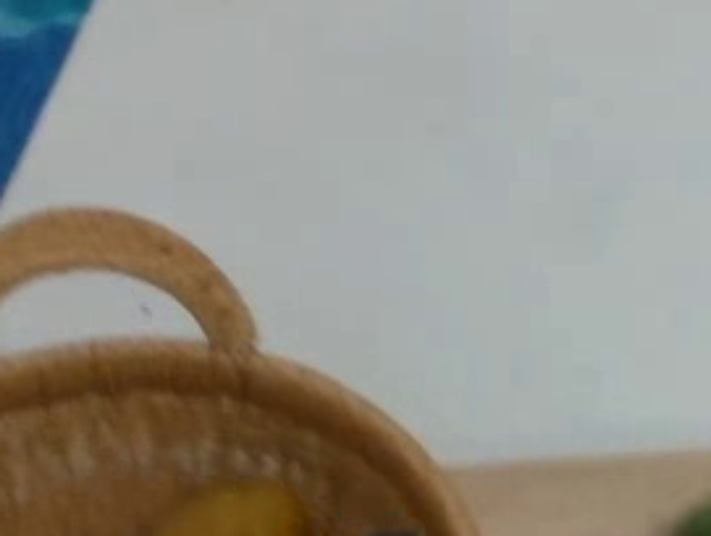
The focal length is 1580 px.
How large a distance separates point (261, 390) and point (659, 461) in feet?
0.51

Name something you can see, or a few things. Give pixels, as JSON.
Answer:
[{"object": "oval woven wicker basket", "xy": [434, 526]}]

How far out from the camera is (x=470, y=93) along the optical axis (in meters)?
0.73

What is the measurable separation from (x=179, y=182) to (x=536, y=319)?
6.98 inches

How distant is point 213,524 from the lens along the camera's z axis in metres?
0.53

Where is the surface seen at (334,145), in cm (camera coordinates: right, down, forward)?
(-0.9, -5.4, 72.0)

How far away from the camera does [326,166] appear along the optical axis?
71.3 centimetres

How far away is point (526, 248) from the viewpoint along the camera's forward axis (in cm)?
66.9

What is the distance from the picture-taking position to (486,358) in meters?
0.64

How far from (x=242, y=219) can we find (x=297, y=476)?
171mm

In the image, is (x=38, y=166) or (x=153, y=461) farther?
(x=38, y=166)

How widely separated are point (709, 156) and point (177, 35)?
0.26 m

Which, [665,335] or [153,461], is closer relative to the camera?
[153,461]

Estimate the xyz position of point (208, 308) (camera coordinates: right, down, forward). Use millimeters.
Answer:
(-49, 14, 536)

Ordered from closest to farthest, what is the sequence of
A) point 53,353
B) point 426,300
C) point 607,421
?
point 53,353, point 607,421, point 426,300

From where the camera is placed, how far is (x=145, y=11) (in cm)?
78.9

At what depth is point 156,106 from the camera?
2.461 ft

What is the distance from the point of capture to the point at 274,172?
715 mm
